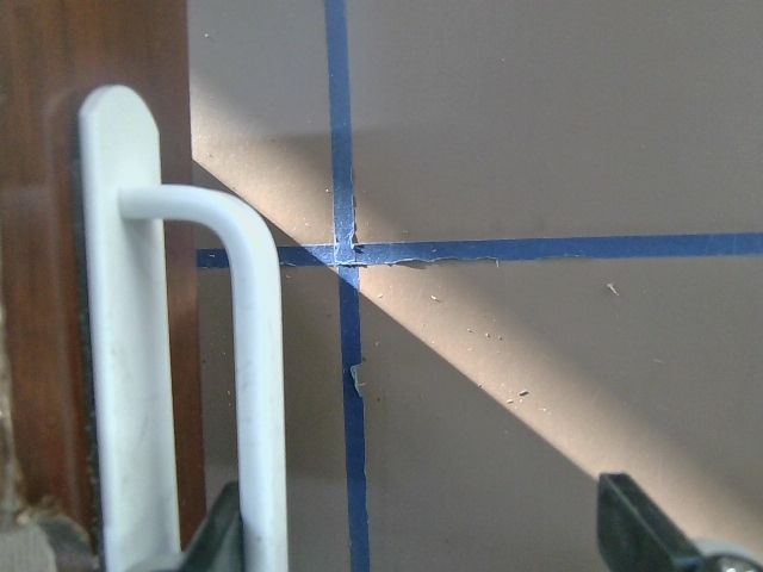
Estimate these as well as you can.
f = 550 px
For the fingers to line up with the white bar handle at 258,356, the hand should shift 38 mm left.
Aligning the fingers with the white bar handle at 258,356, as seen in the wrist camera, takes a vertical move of 48 mm up.
